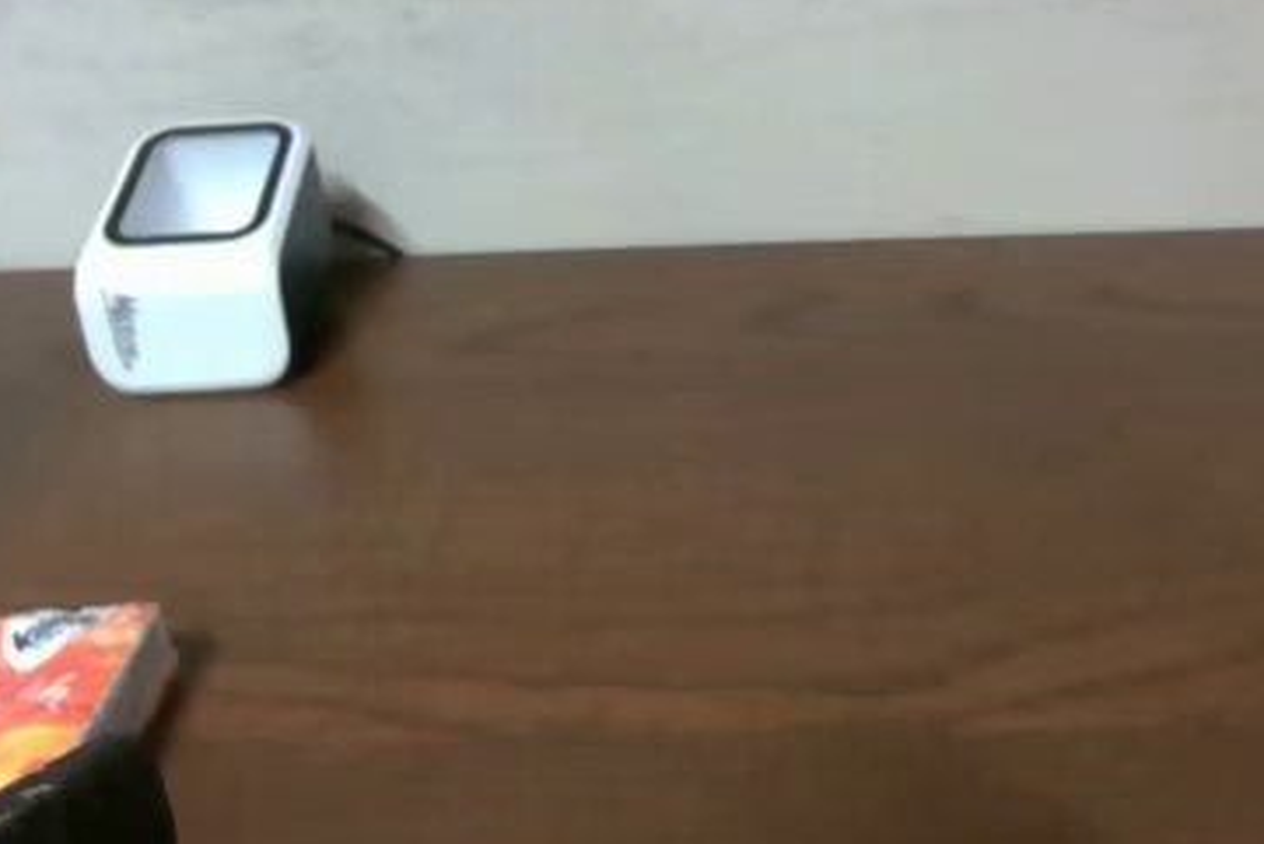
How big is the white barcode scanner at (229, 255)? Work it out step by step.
True size: about 10.2 cm
Endpoints: (82, 255), (327, 255)
Apparent size = 327 - 82 = 245 px
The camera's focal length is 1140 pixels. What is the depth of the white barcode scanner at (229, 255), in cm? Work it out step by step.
Distance = focal length * true size / apparent size = 1140 * 10.2 / 245 = 47.5 cm
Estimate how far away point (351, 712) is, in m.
0.331
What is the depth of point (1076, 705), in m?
0.321
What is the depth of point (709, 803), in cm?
29.8
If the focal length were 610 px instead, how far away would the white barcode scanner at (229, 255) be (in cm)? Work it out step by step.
Distance = focal length * true size / apparent size = 610 * 10.2 / 245 = 25.4 cm
